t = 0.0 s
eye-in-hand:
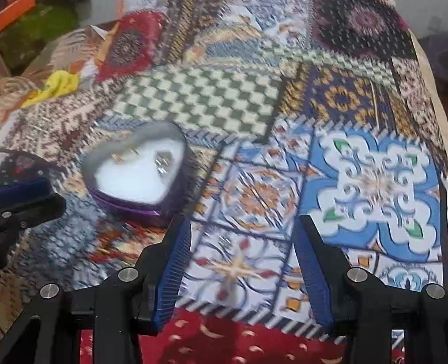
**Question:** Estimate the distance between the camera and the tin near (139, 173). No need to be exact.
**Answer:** Around 23 centimetres

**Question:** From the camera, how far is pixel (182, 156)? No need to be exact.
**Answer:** Around 22 centimetres

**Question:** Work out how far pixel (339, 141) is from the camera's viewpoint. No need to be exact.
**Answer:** Around 24 centimetres

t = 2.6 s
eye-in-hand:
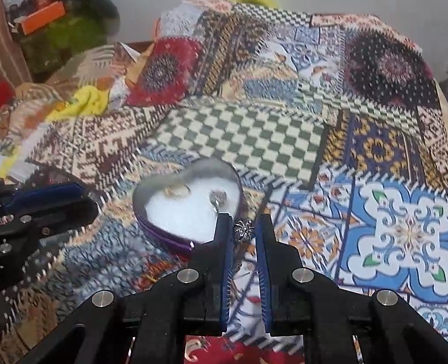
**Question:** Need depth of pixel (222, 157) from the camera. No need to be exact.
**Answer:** Around 32 centimetres

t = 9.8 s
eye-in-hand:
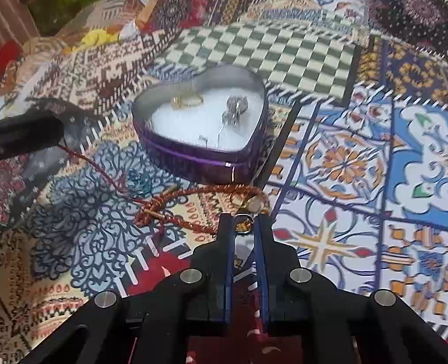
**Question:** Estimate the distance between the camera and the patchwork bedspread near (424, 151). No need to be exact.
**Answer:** Around 17 centimetres

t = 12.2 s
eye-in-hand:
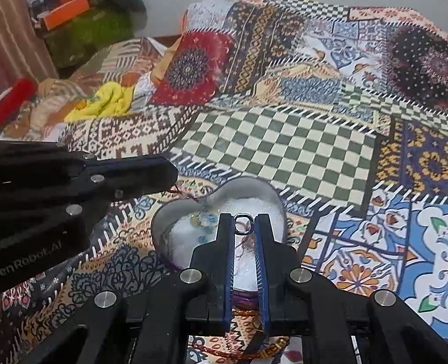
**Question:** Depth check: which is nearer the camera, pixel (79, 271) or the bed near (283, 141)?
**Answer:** Pixel (79, 271)

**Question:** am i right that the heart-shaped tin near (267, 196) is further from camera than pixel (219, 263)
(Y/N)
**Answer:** Y

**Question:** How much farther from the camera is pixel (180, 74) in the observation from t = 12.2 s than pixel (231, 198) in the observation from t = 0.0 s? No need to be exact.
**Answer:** 36 centimetres

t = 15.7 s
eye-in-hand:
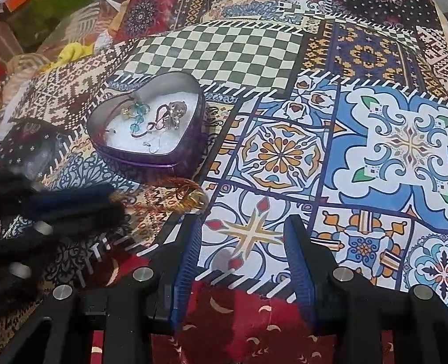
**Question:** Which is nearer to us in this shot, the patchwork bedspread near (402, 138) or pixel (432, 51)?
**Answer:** The patchwork bedspread near (402, 138)

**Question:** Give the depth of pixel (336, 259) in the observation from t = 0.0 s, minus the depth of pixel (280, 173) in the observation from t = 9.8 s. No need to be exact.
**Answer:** -10 centimetres

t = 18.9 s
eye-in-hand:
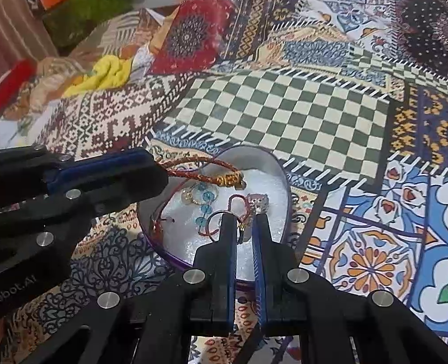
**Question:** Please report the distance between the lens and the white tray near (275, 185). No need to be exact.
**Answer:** Around 17 centimetres

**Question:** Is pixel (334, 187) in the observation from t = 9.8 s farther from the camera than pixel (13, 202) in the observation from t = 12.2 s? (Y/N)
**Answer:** Y

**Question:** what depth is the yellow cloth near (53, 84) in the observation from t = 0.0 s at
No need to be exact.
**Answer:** Around 59 centimetres

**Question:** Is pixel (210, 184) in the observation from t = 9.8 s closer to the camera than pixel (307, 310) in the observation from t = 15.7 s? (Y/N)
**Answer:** N

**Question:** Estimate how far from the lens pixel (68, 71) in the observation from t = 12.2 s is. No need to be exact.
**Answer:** Around 150 centimetres

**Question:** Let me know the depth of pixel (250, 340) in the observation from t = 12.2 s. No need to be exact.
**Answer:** Around 16 centimetres

